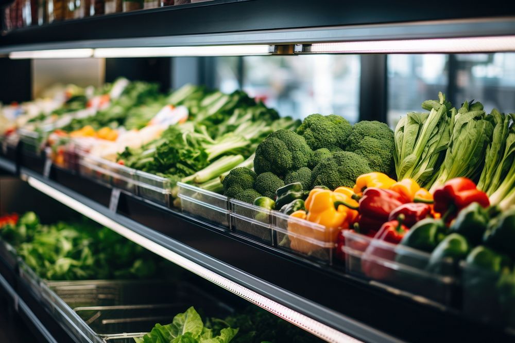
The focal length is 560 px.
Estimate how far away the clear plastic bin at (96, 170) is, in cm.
276.6
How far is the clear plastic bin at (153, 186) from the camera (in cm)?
220.9
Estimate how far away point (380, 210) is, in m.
1.373
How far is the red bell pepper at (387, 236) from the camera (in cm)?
119.2
